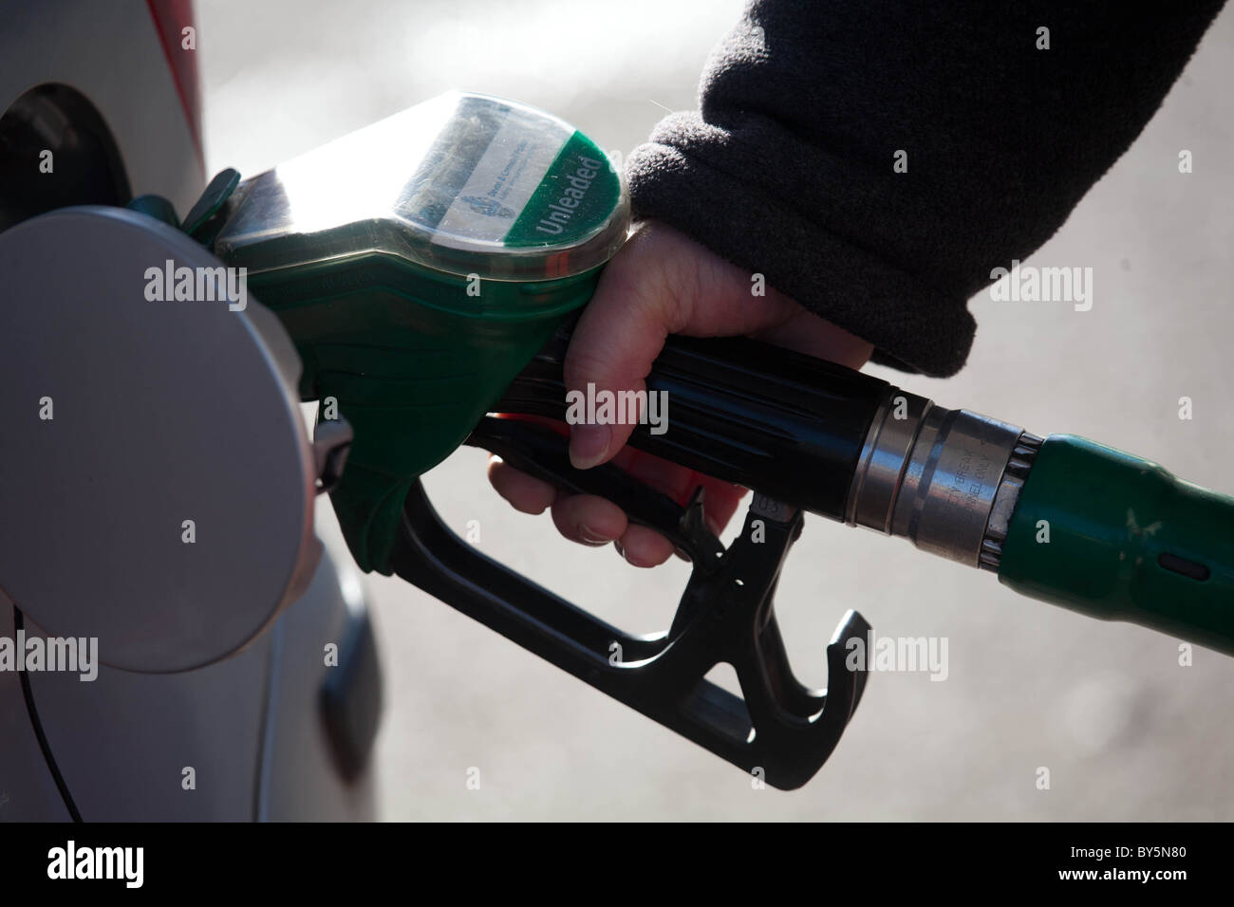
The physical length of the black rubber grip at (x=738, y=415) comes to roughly 102 mm.
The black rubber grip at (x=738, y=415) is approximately 41 mm in width.
